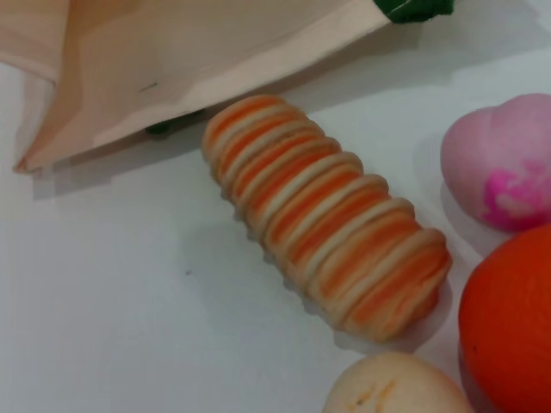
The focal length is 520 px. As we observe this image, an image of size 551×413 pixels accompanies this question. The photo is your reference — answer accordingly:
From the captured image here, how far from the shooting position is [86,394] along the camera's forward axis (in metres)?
0.235

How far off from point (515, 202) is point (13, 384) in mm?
237

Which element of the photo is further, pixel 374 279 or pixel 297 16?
pixel 297 16

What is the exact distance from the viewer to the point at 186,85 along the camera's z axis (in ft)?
0.954

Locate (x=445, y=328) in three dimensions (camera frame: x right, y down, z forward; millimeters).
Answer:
(74, 54, 235)

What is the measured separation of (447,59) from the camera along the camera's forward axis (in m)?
0.324

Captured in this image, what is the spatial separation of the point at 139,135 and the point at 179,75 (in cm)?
4.8

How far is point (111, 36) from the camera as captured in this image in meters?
0.317

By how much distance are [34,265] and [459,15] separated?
11.81 inches

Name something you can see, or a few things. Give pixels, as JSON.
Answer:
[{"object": "pastry", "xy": [396, 389]}]

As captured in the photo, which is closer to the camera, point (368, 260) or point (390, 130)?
point (368, 260)

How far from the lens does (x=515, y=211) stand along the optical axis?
224mm

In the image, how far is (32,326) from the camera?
0.839 feet

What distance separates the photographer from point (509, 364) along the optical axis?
0.179m

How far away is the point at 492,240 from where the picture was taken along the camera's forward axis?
0.838 ft

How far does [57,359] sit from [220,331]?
7.7 centimetres

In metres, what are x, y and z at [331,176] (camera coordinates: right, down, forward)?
(0.023, -0.014, 0.239)
